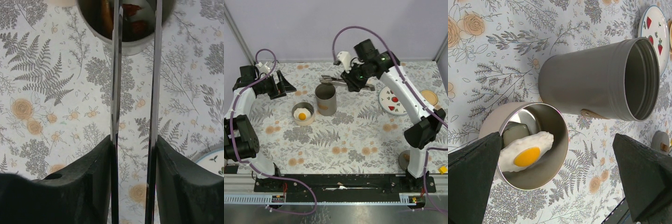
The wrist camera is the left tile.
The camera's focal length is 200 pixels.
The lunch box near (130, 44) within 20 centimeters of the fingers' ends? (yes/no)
yes
